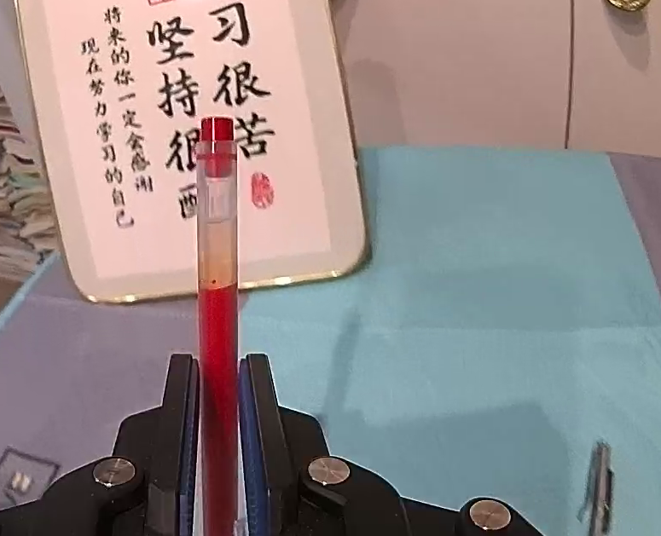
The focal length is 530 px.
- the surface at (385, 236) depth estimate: 34 cm
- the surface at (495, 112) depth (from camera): 56 cm
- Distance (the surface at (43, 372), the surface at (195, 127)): 17 cm
